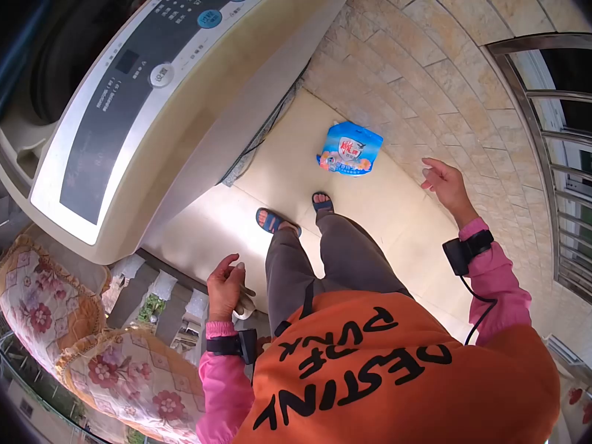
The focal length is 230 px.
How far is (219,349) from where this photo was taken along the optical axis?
13.66 inches

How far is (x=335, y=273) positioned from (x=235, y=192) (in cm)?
74.7

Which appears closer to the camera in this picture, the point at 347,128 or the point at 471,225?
the point at 471,225

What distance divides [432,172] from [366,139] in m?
0.767

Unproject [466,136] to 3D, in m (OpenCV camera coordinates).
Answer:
(0.511, -0.263, 0.509)

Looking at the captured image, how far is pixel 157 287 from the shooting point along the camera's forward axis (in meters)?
1.123

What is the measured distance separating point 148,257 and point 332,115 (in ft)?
4.286

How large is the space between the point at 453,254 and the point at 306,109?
36.51 inches

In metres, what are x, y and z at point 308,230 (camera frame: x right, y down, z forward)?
(0.068, 0.044, 1.263)

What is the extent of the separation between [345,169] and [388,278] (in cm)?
74.9

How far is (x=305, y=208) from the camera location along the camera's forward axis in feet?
3.910

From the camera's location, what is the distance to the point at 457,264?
335mm

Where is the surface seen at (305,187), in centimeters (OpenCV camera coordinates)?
(4.8, -17.6, 113.9)

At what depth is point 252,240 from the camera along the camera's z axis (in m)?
1.207

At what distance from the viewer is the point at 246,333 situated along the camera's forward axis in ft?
1.257

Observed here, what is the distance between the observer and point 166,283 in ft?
3.712

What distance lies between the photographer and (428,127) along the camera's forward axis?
63.6 centimetres

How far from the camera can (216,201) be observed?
1136 mm

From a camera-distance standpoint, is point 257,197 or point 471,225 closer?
point 471,225

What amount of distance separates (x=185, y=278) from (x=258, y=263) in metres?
0.443
